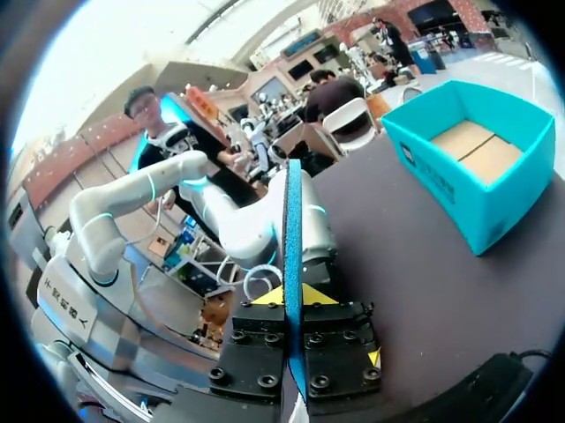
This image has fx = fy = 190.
I'm trying to tell which is farther from the camera, the surface at 408,300 or the surface at 191,188.

The surface at 191,188

The surface at 187,256 is how far from the camera?

1.74 m

Farther one, the surface at 273,77 or the surface at 240,335?

The surface at 273,77

is the surface at 222,330 more distant from the lens than the surface at 296,70

No

Tell me the distance between the surface at 408,300 and the surface at 191,188.

0.65 m

